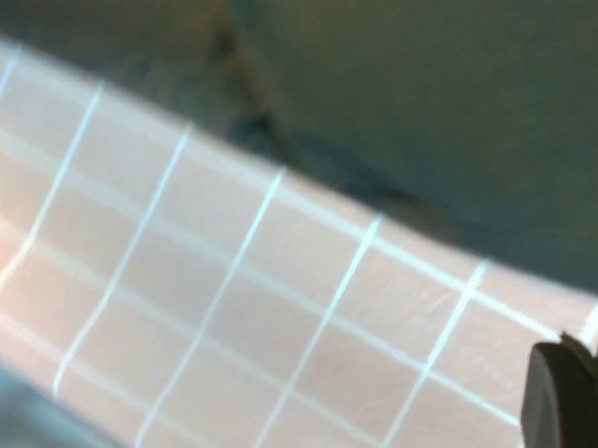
From this vantage point, how far off is pixel (319,188) in mm? Answer: Approximately 264 mm.
What depth does the camera see pixel (585,275) at in mm? Answer: Approximately 236 mm.
Tell me how far into the scene the tablecloth seen at (183,264) sits, measured from the camera. Report lengths in mm. Answer: Approximately 277 mm.
Could you estimate how far pixel (354,52) is from the camera in mm? Answer: Approximately 263 mm.
What's the range from the camera to pixel (264,185) in mm? Answer: Approximately 270 mm.
